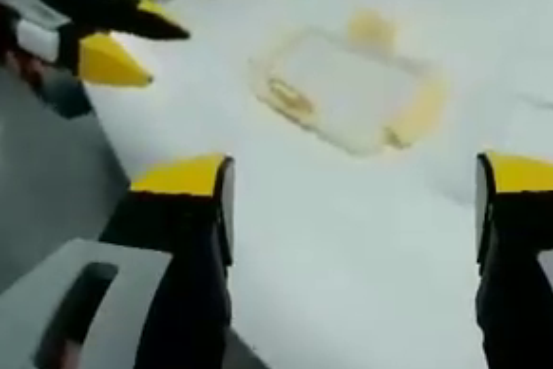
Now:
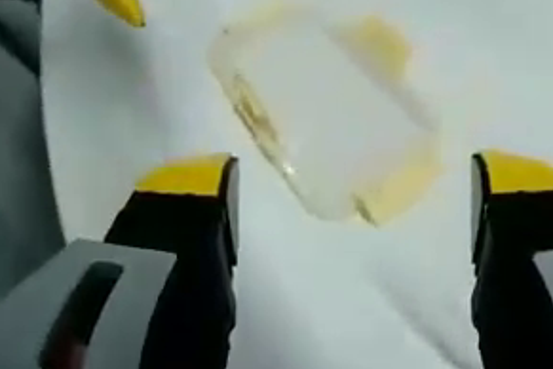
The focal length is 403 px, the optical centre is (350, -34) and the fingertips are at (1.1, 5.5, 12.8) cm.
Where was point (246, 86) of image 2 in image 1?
[280, 83]
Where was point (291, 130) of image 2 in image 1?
[323, 103]
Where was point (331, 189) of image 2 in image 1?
[365, 135]
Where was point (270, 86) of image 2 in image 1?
[296, 80]
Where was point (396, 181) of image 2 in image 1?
[412, 115]
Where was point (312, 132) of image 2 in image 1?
[340, 103]
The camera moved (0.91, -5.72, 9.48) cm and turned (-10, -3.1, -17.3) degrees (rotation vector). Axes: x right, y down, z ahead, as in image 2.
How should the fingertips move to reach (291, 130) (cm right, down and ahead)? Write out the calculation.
In image 1: (323, 103)
Lens distortion: noticeable, but triangulation still works here
Corrected for the turn = (323, 103) rotated by (10, 3.1, 17.3) degrees = (318, 19)
Disparity in y = 19 − 130 = -111 px
Pixels from centre = 19 − (-34) = 53 px
Depth = (focal length × move down − pixels from centre × move ahead) ÷ disparity = (403 × (-5.72) − 53 × 9.48) ÷ (-111) = (-2305.16 − 502.44) ÷ (-111) = -2807.6 ÷ (-111) = 25.3 cm
Right of the camera ≈ -3.9 cm
Down from the camera ≈ 11.0 cm
From the fingertips = (right, down, depth) − fingertips = (-3.9, 11.0, 25.3) − (1.1, 5.5, 12.8) = (-5.0, 5.5, 12.5) cm
Would the fingertips close on that exact spot? no
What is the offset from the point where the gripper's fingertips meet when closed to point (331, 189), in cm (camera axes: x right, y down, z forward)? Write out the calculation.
In image 1: (365, 135)
Lens distortion: too large to triangulate
Estimated depth ≈ 22.0 cm
Right of the camera ≈ -1.1 cm
Down from the camera ≈ 13.7 cm
From the fingertips = (right, down, depth) − fingertips = (-1.1, 13.7, 22.0) − (1.1, 5.5, 12.8) = (-2.2, 8.2, 9.2) cm
Would the fingertips close on that exact spot? no
